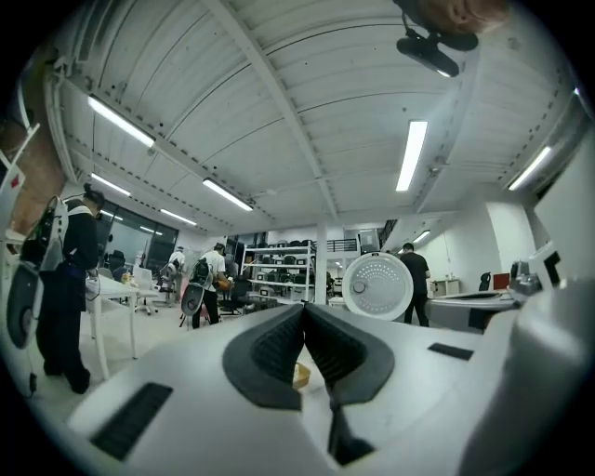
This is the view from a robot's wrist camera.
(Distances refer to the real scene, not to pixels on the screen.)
Distance between point (260, 131) and point (250, 228) please
3.34 m
Please tell me whether point (291, 116) or point (331, 141) is farther from the camera.
point (331, 141)
If I'm looking through this camera, how far away is point (362, 150)?
1.73 m
